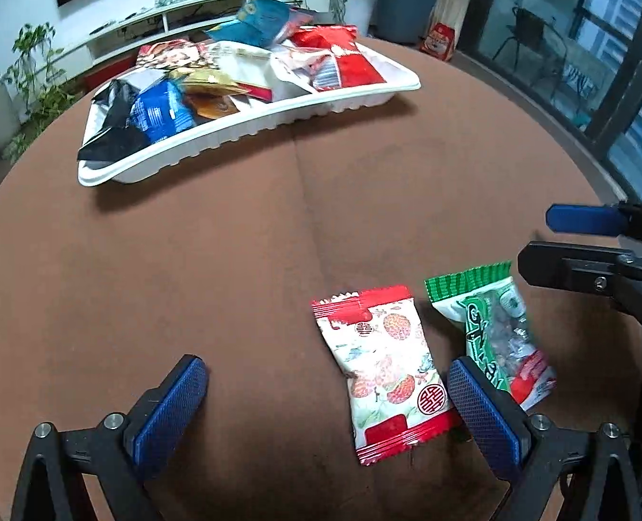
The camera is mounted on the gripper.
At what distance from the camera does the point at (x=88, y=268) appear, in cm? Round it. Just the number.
15
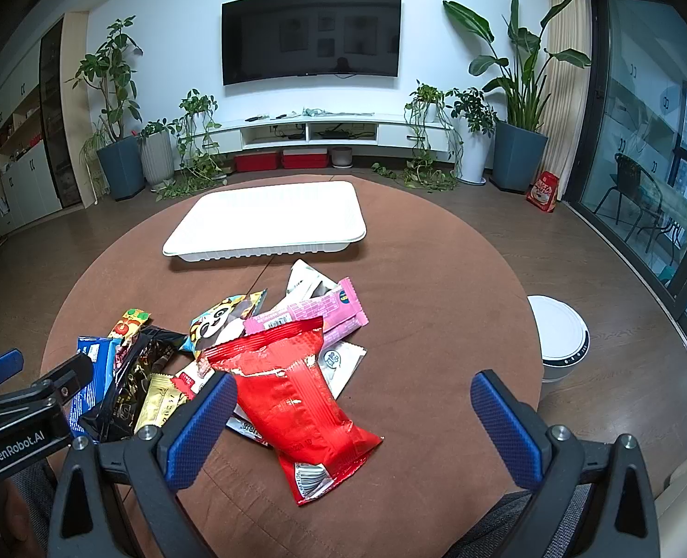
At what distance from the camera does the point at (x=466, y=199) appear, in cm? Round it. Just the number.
174
